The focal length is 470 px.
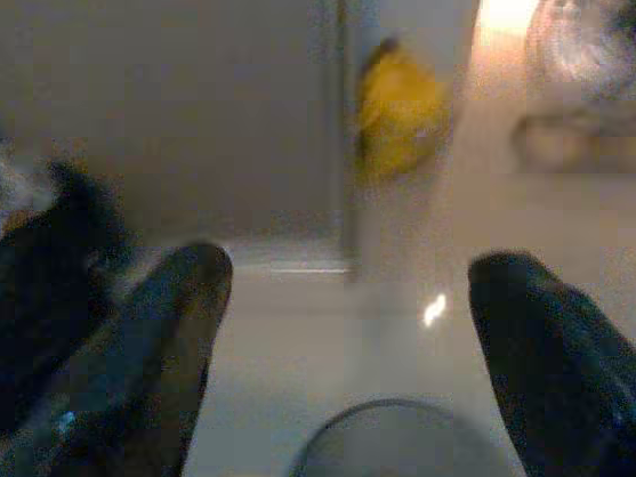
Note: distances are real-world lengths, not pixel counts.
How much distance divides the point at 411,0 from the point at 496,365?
1.10 meters

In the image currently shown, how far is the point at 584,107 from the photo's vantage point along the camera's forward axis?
1.08 m

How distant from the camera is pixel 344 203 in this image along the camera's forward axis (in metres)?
0.91

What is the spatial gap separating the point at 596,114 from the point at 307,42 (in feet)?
2.50

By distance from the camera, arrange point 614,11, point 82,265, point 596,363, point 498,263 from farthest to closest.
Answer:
point 614,11
point 82,265
point 498,263
point 596,363

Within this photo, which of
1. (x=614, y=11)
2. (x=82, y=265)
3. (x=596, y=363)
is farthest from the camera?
(x=614, y=11)

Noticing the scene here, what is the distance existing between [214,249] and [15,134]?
2.941 feet

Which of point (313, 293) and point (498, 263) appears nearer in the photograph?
point (498, 263)

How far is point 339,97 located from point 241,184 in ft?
0.85

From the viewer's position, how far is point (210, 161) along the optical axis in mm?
846

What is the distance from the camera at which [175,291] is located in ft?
0.25

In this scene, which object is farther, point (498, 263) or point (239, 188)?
point (239, 188)

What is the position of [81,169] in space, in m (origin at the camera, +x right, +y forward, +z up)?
(-0.443, 0.860, 0.130)

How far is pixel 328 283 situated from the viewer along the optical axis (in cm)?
88.7

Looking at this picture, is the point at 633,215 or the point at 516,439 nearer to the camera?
the point at 516,439

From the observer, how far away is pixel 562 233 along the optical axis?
0.88 m

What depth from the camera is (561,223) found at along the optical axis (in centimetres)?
89.1

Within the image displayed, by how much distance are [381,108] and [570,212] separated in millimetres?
426

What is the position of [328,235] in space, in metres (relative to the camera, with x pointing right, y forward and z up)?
(0.021, 0.954, 0.006)

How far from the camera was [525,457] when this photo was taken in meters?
0.08

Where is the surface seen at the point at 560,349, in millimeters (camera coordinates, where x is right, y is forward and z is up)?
(36, 70, -17)

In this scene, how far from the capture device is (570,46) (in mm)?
1096

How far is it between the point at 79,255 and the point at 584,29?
1156mm
